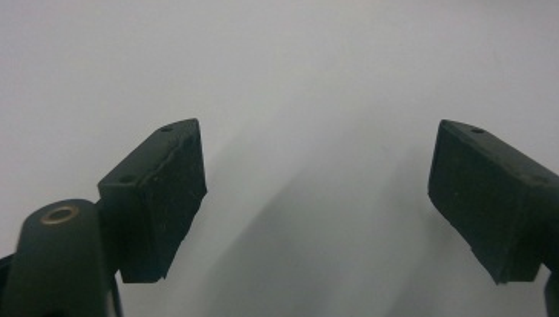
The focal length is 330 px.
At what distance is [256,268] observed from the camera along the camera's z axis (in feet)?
0.36

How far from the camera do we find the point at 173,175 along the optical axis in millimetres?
82

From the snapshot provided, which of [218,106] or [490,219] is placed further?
[218,106]

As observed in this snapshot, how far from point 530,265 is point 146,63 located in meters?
0.18

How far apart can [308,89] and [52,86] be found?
13.8 centimetres

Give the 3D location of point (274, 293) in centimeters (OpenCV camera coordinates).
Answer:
(-0.1, 4.2, 10.5)

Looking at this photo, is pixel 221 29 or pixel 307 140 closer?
pixel 307 140

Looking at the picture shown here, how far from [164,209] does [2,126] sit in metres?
0.15

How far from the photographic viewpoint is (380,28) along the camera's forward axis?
0.509 feet

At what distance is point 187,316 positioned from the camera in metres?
0.11

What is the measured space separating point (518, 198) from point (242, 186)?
88 millimetres

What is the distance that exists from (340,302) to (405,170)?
0.05m

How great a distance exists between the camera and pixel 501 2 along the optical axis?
14.8 cm

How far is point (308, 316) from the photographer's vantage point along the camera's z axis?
0.325 ft

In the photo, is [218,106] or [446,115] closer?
[446,115]

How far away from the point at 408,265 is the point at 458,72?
0.274 ft

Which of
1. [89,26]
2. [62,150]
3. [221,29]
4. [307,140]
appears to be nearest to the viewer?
[307,140]

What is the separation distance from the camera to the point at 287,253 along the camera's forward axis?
4.34 inches

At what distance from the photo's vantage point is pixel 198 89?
0.521ft

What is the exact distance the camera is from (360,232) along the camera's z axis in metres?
0.11

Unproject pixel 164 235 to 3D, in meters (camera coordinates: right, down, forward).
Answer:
(-0.026, 0.017, 0.077)

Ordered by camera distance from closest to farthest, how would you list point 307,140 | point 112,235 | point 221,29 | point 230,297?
point 112,235 < point 230,297 < point 307,140 < point 221,29

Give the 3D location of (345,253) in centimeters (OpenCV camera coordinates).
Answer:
(2.1, 3.1, 10.6)
